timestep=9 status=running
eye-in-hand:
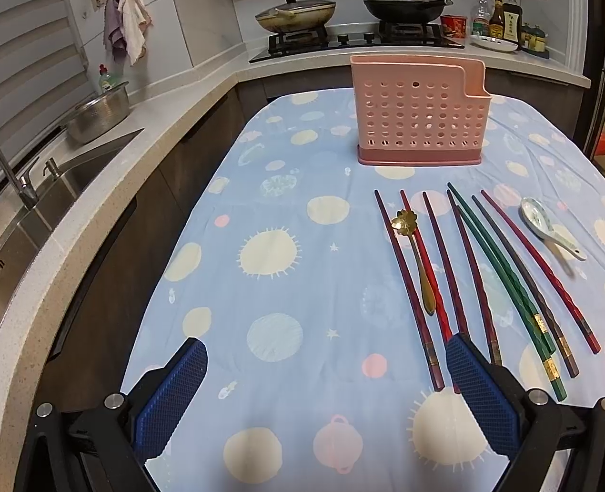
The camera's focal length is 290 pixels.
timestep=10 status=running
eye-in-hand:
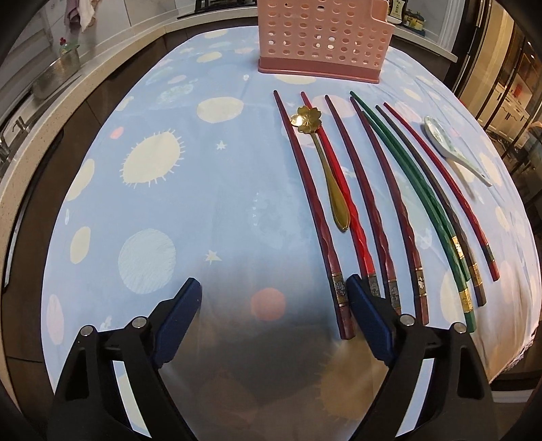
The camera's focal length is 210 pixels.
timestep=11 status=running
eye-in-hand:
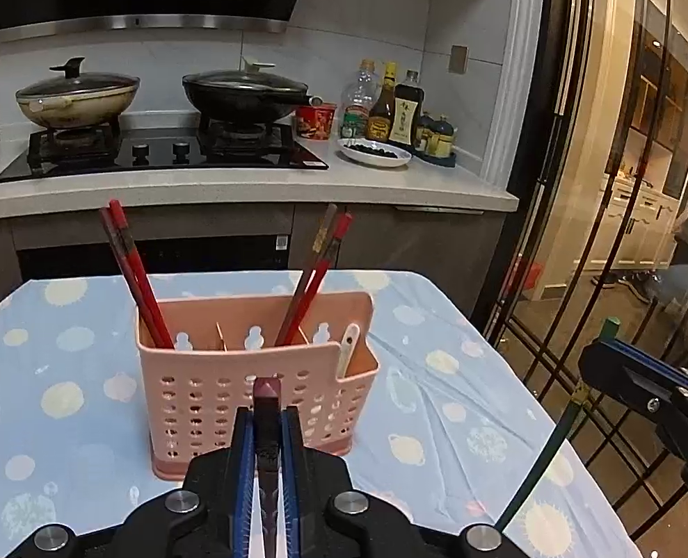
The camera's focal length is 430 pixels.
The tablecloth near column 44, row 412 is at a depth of 0.327 m.
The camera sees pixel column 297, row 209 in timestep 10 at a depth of 0.140 m.
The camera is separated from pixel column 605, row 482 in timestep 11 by 0.990 m.
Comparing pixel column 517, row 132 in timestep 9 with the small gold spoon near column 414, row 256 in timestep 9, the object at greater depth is pixel column 517, row 132 in timestep 9.
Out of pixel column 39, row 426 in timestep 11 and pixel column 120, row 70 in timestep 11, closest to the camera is pixel column 39, row 426 in timestep 11.
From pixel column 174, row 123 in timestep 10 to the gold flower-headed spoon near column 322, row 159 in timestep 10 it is 0.153 m.
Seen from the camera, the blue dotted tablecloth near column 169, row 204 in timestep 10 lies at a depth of 0.143 m.
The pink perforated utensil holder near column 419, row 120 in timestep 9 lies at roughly 0.330 m from the camera.
